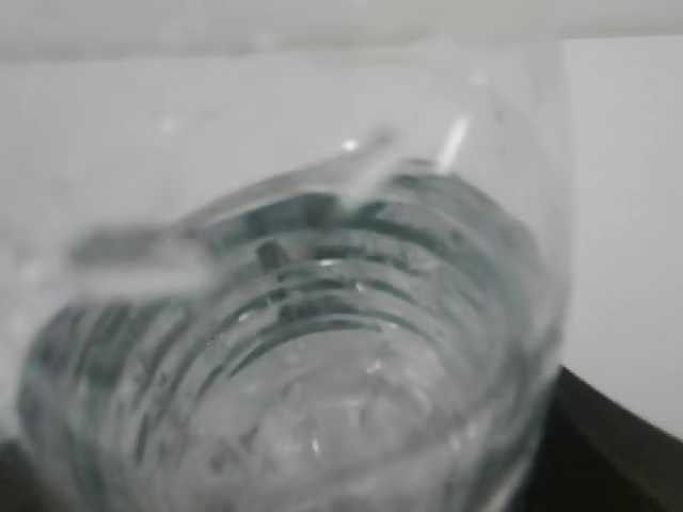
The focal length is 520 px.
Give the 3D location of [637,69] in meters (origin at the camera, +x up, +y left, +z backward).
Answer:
(0.095, -0.167, -0.301)

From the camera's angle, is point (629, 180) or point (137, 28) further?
point (137, 28)

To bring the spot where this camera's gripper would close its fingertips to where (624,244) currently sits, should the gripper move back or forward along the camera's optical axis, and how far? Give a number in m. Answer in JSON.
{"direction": "forward", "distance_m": 0.078}

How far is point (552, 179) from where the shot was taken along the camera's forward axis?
23.8 centimetres

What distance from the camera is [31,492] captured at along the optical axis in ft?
0.200

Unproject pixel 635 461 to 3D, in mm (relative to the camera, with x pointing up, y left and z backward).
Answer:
(-29, -38, -68)

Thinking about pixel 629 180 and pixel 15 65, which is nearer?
pixel 629 180

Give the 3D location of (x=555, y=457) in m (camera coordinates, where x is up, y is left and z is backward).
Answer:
(-0.035, -0.034, -0.084)

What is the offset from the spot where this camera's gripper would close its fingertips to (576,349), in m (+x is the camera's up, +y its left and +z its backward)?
(-0.010, -0.075, -0.046)

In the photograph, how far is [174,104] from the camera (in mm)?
344

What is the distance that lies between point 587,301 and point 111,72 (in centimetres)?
36.9

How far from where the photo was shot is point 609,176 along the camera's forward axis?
0.231m

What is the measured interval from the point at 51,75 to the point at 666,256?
1.400 ft

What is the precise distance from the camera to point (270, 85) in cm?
34.8

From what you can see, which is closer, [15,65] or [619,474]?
[619,474]

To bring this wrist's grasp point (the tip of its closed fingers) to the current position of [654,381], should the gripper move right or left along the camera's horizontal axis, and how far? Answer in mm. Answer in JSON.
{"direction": "right", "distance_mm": 92}

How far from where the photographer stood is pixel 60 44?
0.447m

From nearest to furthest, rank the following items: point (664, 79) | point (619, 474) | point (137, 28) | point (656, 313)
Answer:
1. point (619, 474)
2. point (656, 313)
3. point (664, 79)
4. point (137, 28)

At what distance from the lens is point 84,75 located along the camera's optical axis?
15.74 inches

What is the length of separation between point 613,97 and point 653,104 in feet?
0.064

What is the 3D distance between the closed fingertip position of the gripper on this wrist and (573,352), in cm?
8.8

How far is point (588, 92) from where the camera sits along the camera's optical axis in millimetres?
289

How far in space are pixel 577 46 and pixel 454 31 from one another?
0.083 m

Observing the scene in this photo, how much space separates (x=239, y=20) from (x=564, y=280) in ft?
1.046

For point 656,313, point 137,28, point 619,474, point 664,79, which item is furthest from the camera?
point 137,28

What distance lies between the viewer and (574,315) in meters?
0.178

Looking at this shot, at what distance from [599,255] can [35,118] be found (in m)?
0.345
